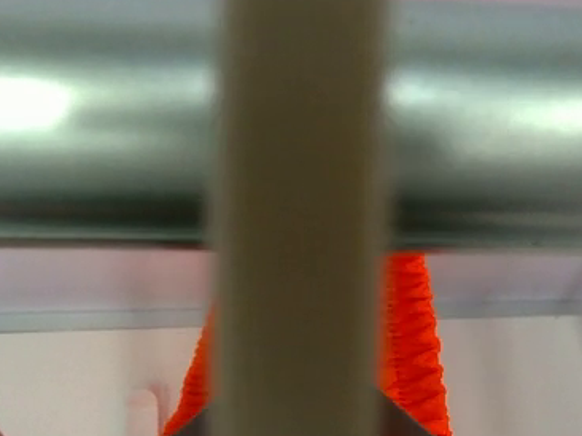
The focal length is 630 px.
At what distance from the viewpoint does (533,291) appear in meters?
0.634

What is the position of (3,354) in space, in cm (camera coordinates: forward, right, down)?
(57.7, -26.7, 12.7)

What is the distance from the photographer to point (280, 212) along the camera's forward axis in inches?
1.49

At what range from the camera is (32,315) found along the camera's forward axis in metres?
0.600

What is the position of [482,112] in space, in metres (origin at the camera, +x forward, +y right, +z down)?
(0.046, 0.014, -0.008)

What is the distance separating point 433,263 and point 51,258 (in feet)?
1.119

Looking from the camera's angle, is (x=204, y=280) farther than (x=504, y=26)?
Yes

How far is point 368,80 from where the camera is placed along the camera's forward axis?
3.6cm

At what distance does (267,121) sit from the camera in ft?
0.120

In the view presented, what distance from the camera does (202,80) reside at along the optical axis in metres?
0.045

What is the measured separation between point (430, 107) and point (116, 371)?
57.4cm

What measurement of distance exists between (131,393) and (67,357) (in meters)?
0.073

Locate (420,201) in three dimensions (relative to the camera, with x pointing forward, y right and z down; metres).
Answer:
(0.048, 0.010, -0.001)

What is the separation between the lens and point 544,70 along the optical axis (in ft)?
0.153

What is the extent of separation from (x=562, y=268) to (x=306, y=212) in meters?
0.628

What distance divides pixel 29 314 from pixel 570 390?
530 mm

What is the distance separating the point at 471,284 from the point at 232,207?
1.992 ft

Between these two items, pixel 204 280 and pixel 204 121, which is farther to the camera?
pixel 204 280

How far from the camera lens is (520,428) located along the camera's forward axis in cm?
56.0

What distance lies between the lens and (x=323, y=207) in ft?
0.124
